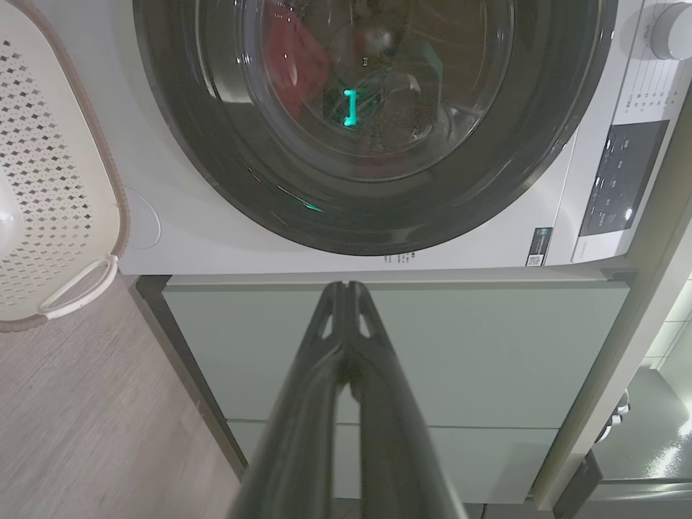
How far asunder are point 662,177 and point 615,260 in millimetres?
139

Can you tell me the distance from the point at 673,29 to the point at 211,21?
48.2cm

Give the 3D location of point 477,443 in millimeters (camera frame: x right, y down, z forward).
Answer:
(302, 423, 809)

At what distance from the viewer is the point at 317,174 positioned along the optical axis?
465mm

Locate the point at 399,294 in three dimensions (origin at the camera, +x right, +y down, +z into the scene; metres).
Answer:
(0.086, 0.055, 0.567)

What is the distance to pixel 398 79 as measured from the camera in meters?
0.408

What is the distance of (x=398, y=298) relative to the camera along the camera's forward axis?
572mm

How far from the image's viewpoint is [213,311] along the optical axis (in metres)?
0.647

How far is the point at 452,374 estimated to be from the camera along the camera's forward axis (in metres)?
0.670

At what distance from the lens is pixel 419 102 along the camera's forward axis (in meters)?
0.416

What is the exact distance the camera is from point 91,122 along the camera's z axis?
411 mm

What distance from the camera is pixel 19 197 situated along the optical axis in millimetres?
447

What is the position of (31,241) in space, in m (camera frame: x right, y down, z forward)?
(-0.404, -0.024, 0.450)

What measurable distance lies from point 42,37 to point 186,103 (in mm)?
150

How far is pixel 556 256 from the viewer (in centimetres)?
50.7

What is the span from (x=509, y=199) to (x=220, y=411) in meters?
0.787

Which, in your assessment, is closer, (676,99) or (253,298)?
(676,99)

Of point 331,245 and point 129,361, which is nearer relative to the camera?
point 331,245

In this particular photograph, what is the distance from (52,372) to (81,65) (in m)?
0.429

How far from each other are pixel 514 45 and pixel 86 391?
2.558ft

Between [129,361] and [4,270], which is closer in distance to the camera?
[4,270]
